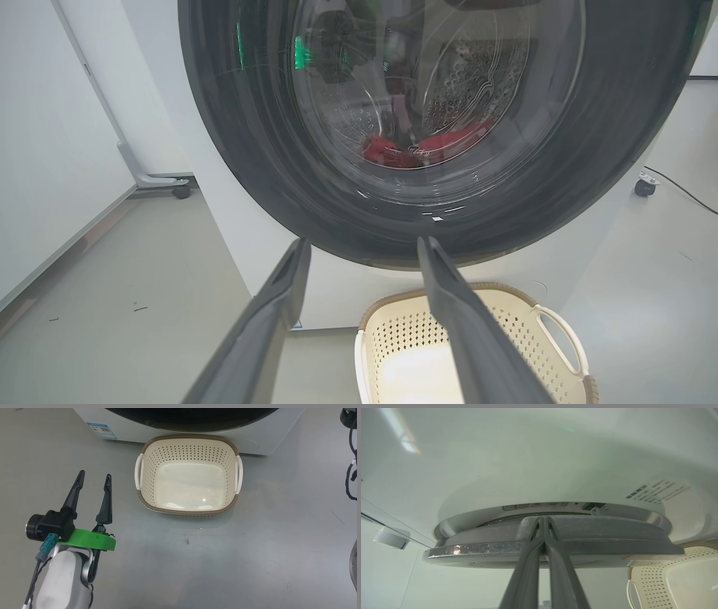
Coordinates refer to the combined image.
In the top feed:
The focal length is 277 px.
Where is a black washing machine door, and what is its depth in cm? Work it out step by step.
Pixel: (252, 140)
Edge pixels: (210, 136), (655, 136)
Size in the image = 655 - 210 = 445 px
True size ≈ 42.0 cm
Distance = focal length · true size / size in the image = 277 · 42.0 / 445 = 26.1 cm
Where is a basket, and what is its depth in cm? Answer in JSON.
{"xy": [505, 287], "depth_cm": 42.2}
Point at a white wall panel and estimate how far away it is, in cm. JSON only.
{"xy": [51, 140], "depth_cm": 71.1}
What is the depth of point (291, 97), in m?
0.292
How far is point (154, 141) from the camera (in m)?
0.921
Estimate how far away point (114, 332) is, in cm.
53.6
